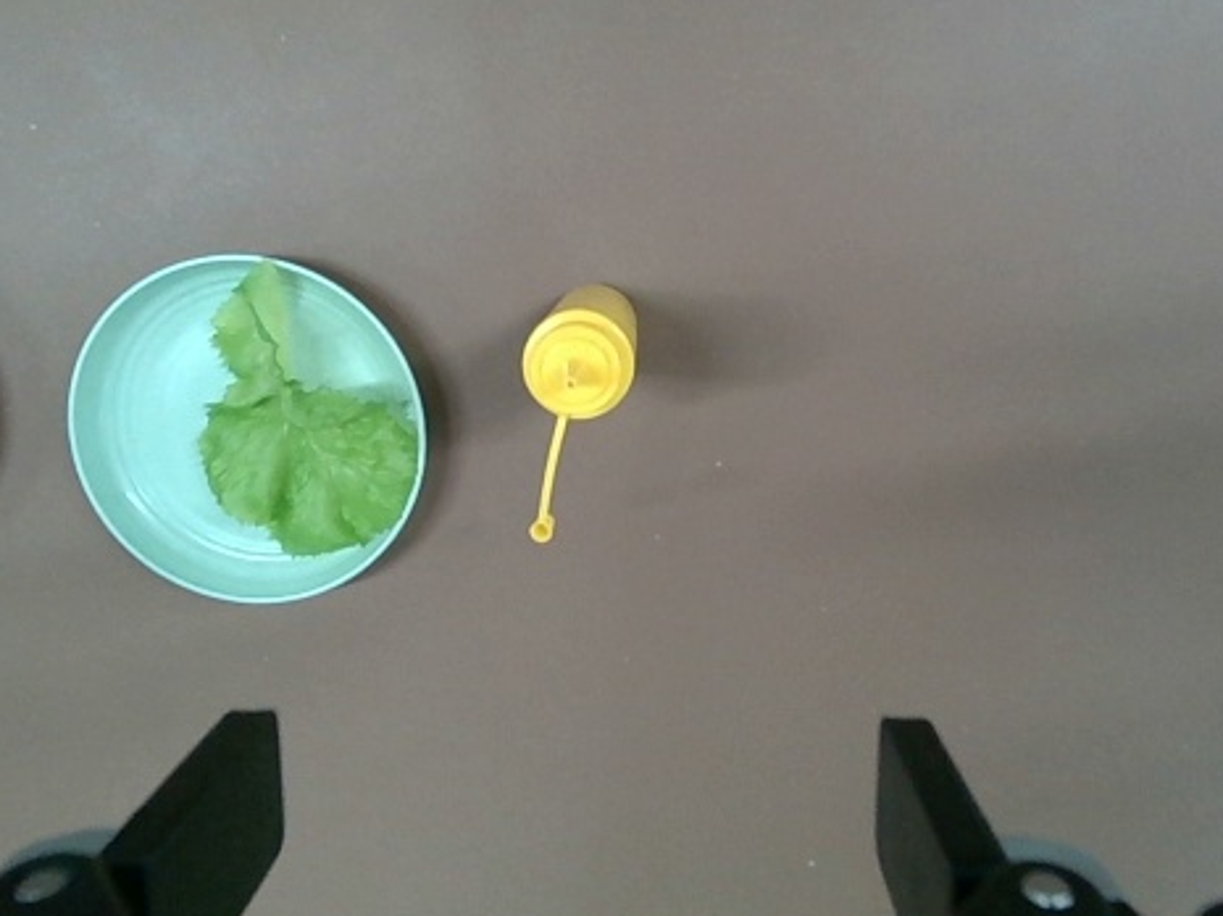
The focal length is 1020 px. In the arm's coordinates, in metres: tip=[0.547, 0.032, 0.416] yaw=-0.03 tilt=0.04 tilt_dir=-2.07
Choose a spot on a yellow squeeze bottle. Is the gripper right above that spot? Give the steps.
Yellow squeeze bottle: pixel (582, 351)
Where the gripper would land: (643, 363)
Gap right in the image ≈ -0.022 m
Gap up in the image ≈ 0.027 m
Image right, in the arm's axes = (cos(yaw), sin(yaw)) = (cos(-0.03), sin(-0.03)) = (1.000, -0.030)
Image up, in the arm's axes = (-sin(yaw), cos(yaw)) = (0.030, 1.000)
Move = gap right × image right + gap up × image up = -0.022 × (1.000, -0.030) + 0.027 × (0.030, 1.000) = (-0.021, 0.028) m
New position = tip + move = (0.547, 0.032) + (-0.021, 0.028) = (0.526, 0.060) m
Distance to move = √((-0.021)² + 0.028²) = 0.035 m
Lined up (within 0.02 m)? 0.035 ≥ 0.02, so no
